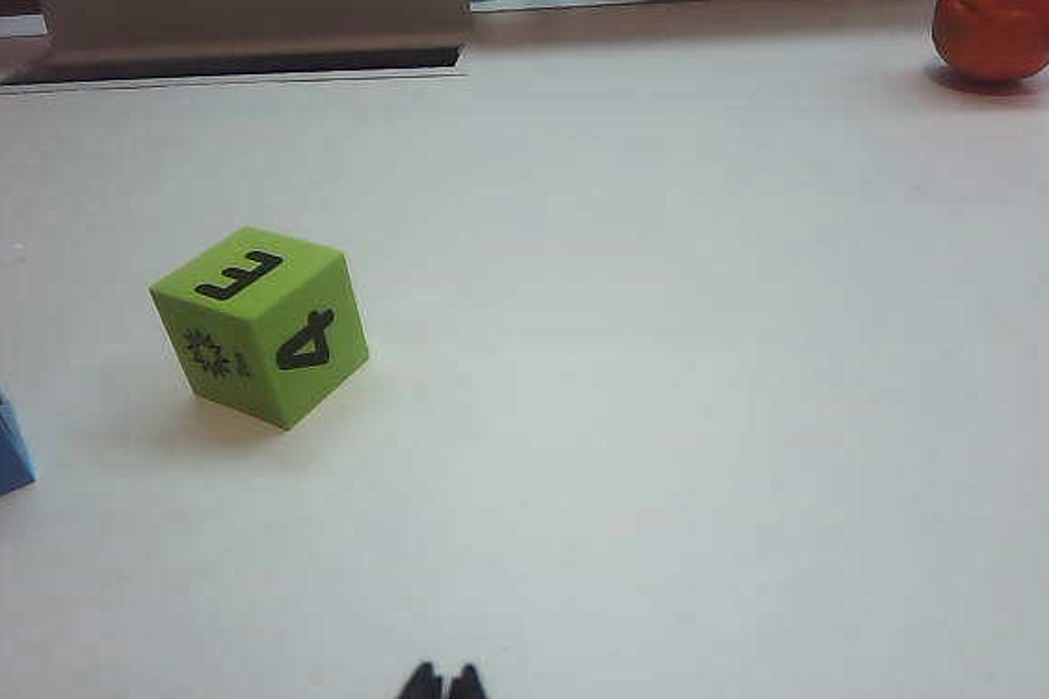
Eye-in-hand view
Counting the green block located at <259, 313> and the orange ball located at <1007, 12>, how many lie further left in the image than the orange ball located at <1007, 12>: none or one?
One
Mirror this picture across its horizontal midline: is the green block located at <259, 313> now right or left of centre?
Left
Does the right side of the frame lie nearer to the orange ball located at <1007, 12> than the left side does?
Yes
